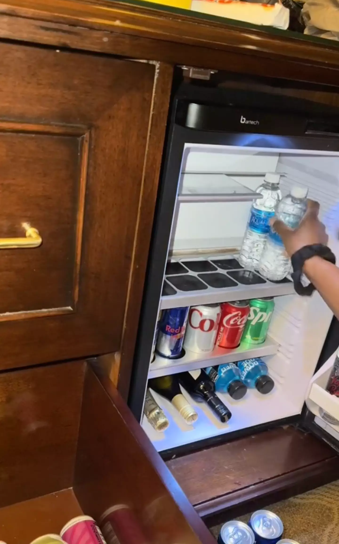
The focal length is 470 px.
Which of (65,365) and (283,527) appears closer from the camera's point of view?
(65,365)

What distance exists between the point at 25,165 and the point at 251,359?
0.96 metres

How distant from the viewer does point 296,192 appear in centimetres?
108

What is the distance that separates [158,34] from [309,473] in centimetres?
105

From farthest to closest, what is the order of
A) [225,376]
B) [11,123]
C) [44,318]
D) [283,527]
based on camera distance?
[225,376], [283,527], [44,318], [11,123]

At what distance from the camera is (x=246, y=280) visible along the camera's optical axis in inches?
45.7

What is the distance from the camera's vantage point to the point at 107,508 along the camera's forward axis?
772 mm

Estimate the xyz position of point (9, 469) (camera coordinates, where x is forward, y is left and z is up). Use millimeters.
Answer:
(831, 281, -346)

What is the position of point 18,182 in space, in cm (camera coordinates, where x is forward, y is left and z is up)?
(60, 19, 11)

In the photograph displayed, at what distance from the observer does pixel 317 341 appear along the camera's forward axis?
121 centimetres

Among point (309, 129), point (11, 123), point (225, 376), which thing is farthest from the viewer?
point (225, 376)

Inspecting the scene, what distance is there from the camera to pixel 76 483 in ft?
2.99

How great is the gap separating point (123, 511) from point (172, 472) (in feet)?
1.31

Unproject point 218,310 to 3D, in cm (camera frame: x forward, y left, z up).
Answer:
(119, -12, -10)

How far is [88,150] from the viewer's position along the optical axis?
24.4 inches

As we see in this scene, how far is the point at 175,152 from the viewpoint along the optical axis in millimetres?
746

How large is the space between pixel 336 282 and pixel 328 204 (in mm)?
291

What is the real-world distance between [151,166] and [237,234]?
689 mm

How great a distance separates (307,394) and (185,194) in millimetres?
576

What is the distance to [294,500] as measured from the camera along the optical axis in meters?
1.20

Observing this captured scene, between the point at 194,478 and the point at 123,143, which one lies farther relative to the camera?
the point at 194,478

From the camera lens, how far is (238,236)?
1330mm

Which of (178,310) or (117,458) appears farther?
(178,310)
